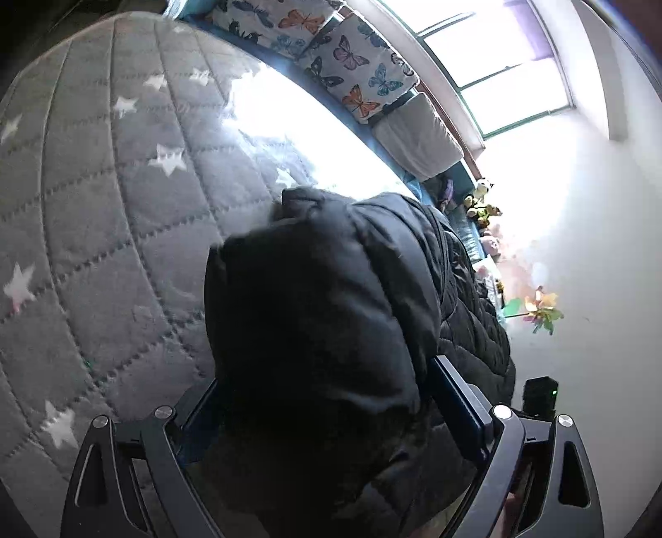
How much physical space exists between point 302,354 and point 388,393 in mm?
34

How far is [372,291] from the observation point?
8.9cm

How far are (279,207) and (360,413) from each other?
0.174 m

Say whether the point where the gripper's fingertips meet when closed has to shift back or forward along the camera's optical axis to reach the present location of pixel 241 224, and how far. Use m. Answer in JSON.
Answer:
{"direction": "forward", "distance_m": 0.044}

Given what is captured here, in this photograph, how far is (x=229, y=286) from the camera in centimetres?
8.7

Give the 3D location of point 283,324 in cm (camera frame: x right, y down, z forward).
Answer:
(-1.6, 1.4, 8.4)

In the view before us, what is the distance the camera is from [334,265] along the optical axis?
0.277 ft

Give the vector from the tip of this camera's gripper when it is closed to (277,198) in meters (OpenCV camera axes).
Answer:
(-0.046, -0.107, 0.076)

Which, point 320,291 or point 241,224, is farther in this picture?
point 241,224

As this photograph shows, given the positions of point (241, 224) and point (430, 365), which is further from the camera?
point (241, 224)

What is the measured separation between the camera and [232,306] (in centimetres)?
8.7

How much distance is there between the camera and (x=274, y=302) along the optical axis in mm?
84

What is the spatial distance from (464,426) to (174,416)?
9.9 centimetres

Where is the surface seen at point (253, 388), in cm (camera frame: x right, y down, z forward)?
(-3.0, 4.0, 8.8)

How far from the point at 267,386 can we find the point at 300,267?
45 mm

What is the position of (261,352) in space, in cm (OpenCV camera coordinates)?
(-2.5, 2.5, 8.7)

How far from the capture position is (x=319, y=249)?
0.084 meters

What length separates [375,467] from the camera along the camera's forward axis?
0.086 meters

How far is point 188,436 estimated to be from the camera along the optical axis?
60mm

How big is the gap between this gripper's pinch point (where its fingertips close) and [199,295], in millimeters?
81

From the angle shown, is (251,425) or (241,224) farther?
(241,224)

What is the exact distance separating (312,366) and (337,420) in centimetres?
2.2

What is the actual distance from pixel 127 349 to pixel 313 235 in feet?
0.362

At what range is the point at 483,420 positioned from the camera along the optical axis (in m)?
0.063

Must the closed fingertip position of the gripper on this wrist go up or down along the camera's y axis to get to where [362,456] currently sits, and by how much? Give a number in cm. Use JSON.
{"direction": "down", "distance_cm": 3.4}
